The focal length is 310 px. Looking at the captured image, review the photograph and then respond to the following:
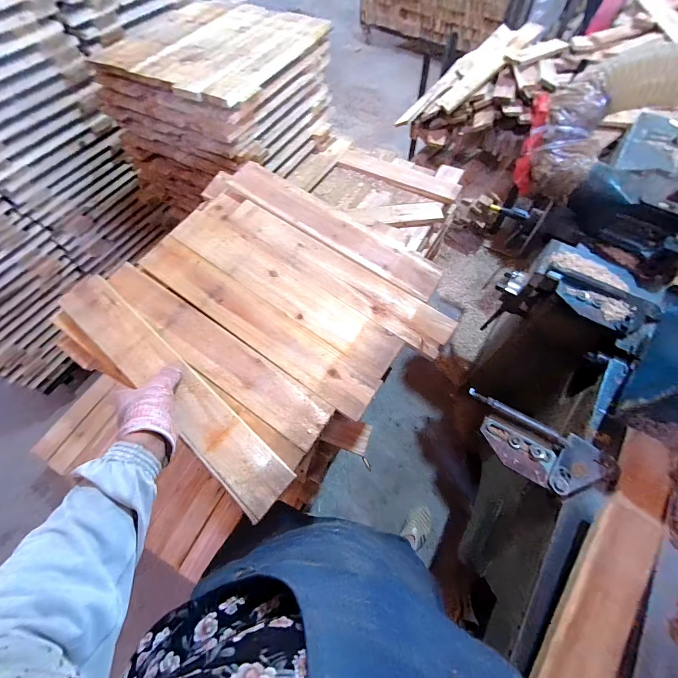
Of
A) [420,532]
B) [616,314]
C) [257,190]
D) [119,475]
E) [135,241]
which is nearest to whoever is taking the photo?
[119,475]

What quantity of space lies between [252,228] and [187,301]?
0.192m

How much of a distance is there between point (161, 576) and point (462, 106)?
2.225 metres

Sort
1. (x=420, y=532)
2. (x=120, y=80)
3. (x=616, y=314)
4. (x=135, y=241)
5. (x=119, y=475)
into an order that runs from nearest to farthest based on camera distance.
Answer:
(x=119, y=475) < (x=616, y=314) < (x=120, y=80) < (x=420, y=532) < (x=135, y=241)

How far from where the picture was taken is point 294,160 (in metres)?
1.060

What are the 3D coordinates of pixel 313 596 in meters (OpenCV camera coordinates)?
(-0.019, 0.188, 0.226)

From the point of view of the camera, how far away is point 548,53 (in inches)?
54.68

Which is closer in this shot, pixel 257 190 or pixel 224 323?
pixel 224 323

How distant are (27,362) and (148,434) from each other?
134.8 cm

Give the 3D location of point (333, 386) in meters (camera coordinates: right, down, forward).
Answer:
(-0.009, 0.077, 0.499)

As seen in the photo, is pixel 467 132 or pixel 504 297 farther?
pixel 467 132

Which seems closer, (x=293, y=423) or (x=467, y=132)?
(x=293, y=423)

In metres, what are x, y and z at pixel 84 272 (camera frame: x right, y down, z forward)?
(-1.064, -0.279, 1.296)

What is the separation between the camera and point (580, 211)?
2.844ft

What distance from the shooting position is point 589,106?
76.7cm

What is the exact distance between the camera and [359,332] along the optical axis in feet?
1.737

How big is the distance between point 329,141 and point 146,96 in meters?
0.563

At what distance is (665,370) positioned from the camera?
536 millimetres

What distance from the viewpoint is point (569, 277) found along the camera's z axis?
2.638ft

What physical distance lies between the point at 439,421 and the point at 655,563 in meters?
0.953

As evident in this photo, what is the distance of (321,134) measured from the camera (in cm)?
110.0

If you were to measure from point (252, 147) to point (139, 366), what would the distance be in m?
0.679

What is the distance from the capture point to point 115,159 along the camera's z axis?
3.893 ft
